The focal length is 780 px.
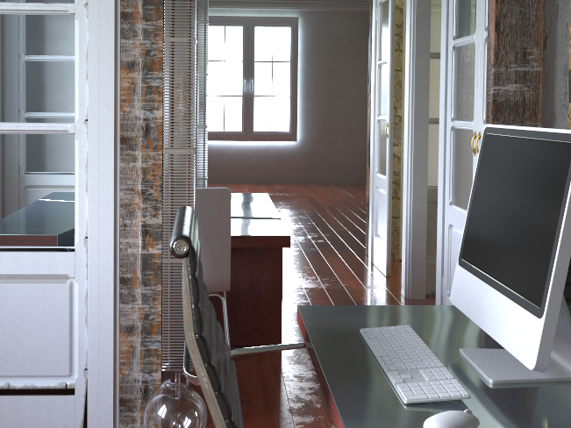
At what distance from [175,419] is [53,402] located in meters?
0.56

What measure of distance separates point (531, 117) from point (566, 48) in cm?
29

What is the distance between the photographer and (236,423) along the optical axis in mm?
1409

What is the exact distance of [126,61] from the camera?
272 cm

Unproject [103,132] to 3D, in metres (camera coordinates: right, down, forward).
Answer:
(-0.65, -0.29, 2.76)

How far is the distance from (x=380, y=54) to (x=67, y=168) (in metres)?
3.73

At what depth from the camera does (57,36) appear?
2720mm

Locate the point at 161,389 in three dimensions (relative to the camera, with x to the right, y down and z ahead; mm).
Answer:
(-423, 596, 2702)

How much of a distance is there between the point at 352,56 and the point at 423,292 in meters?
7.82

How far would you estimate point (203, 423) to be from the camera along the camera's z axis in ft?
8.80

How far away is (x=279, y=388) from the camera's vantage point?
3551 mm

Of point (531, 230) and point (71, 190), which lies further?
point (71, 190)

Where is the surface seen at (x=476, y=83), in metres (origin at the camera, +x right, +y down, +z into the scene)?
(0.92, -0.63, 3.75)

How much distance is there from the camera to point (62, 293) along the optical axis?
9.35 feet

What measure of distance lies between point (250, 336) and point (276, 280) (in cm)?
33

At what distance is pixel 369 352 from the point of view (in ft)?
5.56

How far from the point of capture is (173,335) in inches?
112

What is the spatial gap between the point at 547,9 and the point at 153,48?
1420mm

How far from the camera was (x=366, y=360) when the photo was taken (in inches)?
64.5

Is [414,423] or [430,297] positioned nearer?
[414,423]

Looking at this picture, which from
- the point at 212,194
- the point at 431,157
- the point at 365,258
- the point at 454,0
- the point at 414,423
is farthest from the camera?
the point at 365,258

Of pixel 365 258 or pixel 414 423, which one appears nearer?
pixel 414 423

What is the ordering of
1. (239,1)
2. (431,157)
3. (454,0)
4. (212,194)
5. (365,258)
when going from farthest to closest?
(239,1) → (365,258) → (431,157) → (454,0) → (212,194)
